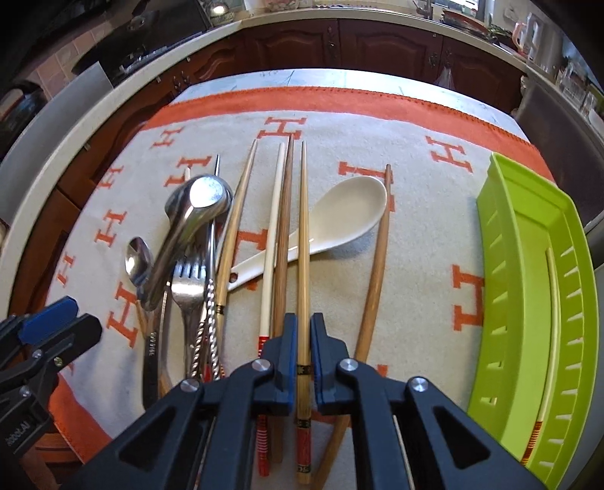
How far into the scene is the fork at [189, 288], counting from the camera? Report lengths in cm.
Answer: 12.8 cm
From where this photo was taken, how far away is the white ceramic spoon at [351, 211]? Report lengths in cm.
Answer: 13.9 cm
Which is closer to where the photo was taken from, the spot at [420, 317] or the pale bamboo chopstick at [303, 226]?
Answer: the spot at [420, 317]
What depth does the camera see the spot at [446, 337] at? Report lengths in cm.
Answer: 11.6 cm
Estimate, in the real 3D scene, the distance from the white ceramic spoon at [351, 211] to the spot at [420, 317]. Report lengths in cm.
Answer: 7.8 cm
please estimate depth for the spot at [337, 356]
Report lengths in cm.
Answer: 8.7 cm
